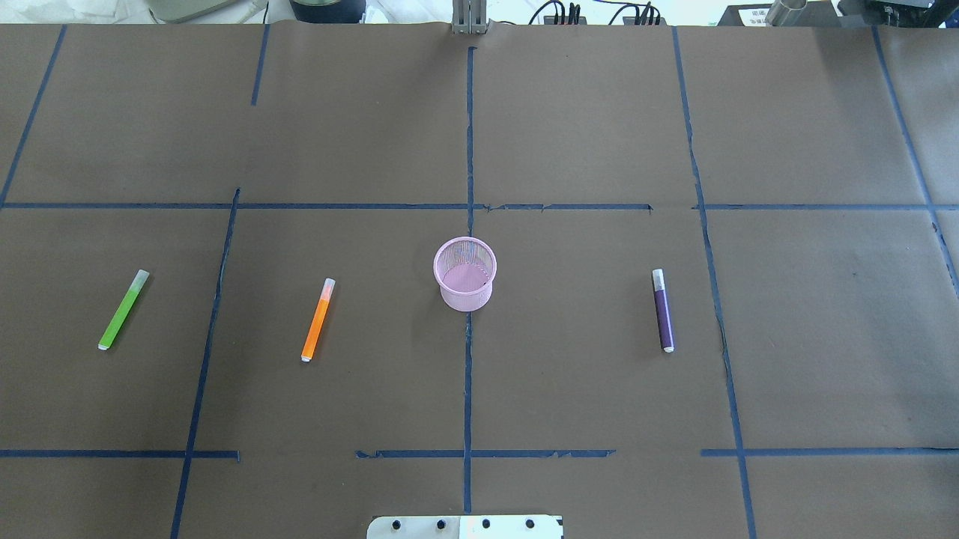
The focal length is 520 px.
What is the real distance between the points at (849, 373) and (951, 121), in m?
0.556
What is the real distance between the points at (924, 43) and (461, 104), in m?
0.920
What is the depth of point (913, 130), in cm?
96.0
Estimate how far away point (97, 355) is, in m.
0.798
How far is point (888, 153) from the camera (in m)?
0.940
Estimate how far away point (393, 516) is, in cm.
71.9
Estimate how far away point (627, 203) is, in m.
0.902
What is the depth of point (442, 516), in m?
0.718
